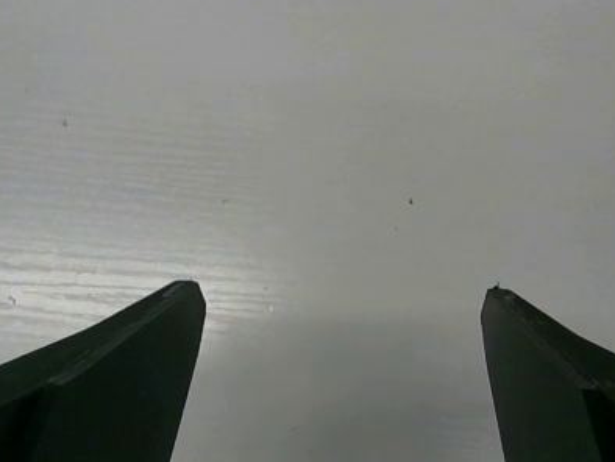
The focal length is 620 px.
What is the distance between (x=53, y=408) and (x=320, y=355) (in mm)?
191

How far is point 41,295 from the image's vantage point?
0.265m

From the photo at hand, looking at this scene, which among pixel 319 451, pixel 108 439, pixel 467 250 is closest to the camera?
pixel 108 439

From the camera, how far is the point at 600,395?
0.077 m

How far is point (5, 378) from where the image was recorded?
0.091 meters

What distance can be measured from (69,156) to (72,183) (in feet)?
0.039

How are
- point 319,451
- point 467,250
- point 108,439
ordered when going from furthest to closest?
point 467,250 → point 319,451 → point 108,439

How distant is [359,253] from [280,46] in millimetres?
105

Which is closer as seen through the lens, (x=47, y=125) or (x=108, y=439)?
(x=108, y=439)

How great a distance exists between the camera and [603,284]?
285 millimetres

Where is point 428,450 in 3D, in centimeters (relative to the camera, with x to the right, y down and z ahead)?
(5.4, 9.7, 26.6)

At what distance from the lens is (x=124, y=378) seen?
0.360 ft

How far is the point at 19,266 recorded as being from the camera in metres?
0.267

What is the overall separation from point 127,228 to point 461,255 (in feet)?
0.493

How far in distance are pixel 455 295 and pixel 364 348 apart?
0.160 ft

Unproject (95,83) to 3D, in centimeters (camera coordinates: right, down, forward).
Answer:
(-9.4, -6.6, 28.2)

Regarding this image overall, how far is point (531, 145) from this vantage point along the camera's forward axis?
11.59 inches

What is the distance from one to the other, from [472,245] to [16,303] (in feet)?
0.656

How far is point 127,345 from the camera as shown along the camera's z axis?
111mm

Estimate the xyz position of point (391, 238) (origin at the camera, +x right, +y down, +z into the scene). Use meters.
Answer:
(0.039, 0.003, 0.281)

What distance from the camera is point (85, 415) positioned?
95 mm

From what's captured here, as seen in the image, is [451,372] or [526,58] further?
[526,58]

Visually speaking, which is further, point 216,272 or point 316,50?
point 316,50
